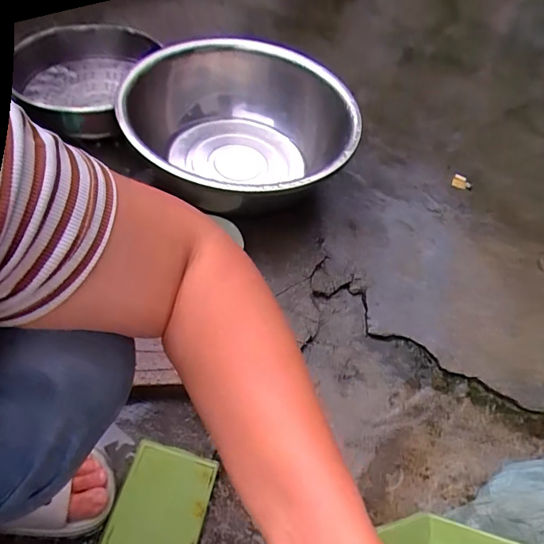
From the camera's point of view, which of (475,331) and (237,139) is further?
(237,139)

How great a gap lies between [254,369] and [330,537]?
0.106 m

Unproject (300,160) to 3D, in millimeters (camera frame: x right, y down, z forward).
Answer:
(67, -260, 1046)

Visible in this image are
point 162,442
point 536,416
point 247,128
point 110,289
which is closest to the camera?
point 110,289

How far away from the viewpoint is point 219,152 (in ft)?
3.532

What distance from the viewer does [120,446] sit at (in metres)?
0.659

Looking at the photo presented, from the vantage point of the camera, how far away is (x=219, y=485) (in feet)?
2.160

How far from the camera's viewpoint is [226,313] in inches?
12.41

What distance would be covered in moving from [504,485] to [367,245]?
1.539 feet

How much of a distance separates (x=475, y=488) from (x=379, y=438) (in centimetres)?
15.7

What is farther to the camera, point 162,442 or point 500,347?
point 500,347

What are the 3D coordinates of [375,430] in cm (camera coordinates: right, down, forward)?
(16.8, 25.8, 72.9)

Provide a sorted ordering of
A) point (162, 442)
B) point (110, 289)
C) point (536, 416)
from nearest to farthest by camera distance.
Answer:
1. point (110, 289)
2. point (162, 442)
3. point (536, 416)

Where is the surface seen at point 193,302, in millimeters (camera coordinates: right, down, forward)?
(-55, 21, 315)

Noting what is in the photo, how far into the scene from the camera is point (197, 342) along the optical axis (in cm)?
30.8

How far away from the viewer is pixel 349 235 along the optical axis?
920 mm

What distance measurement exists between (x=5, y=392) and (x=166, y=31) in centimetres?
95.9

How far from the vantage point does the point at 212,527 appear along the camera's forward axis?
627 mm

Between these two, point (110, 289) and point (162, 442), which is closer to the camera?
point (110, 289)

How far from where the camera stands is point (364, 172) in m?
1.047

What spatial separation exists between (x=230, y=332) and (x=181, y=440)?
441mm

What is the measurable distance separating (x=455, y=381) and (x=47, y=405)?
0.688 metres

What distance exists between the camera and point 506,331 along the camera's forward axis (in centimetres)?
82.2
